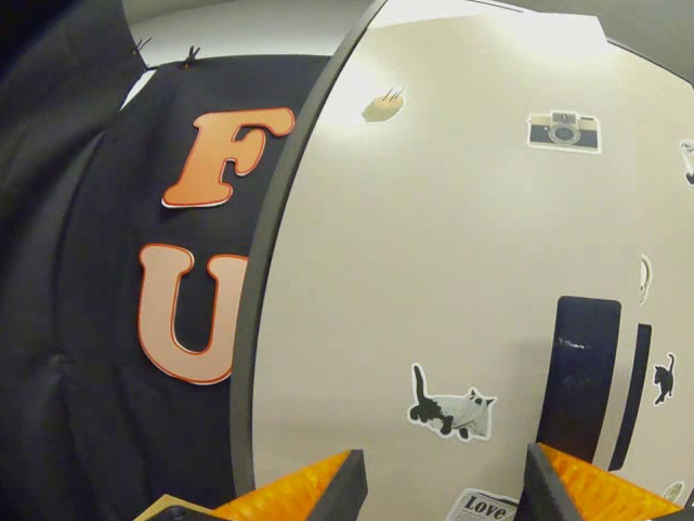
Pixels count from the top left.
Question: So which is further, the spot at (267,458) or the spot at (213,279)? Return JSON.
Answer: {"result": "spot at (213,279)"}

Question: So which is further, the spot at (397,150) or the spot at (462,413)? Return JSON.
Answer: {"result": "spot at (397,150)"}

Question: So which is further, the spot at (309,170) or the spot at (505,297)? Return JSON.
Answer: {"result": "spot at (309,170)"}

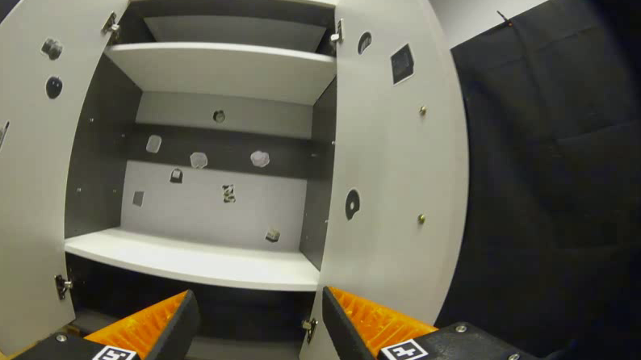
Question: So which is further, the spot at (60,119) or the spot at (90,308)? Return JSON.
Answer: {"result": "spot at (90,308)"}

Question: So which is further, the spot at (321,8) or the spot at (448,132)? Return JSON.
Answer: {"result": "spot at (321,8)"}

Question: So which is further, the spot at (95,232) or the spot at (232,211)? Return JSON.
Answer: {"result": "spot at (232,211)"}

